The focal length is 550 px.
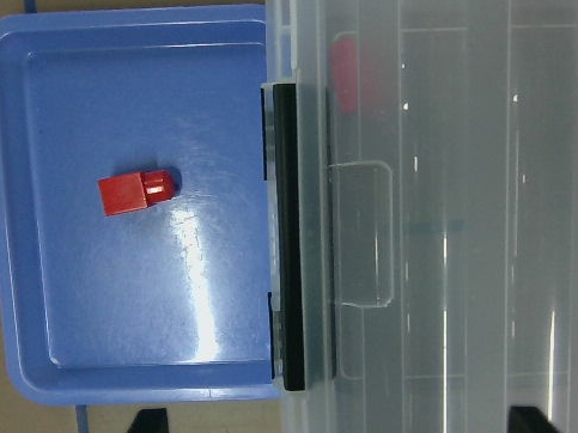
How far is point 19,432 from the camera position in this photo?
519 mm

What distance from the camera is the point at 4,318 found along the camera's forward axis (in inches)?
18.86

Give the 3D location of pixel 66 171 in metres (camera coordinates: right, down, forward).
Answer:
(-0.194, -0.039, 0.488)

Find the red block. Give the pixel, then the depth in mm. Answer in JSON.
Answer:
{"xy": [137, 190], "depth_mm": 460}

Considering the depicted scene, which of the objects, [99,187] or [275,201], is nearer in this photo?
[275,201]

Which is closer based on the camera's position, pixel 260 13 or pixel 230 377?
pixel 260 13

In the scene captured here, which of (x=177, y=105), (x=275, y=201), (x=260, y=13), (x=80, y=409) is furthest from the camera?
(x=80, y=409)

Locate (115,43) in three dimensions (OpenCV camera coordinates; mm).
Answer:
(-146, -145, 467)

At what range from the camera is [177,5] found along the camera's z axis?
0.470 metres

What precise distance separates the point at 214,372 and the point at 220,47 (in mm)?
285

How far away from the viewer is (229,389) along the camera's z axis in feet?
1.590

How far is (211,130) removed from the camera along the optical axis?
18.88 inches

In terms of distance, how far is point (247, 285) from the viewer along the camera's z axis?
0.495 metres

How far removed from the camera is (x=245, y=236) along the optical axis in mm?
490

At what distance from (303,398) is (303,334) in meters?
0.040

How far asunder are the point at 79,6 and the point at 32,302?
0.851 feet

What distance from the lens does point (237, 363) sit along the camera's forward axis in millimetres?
504

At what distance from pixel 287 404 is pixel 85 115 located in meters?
0.305
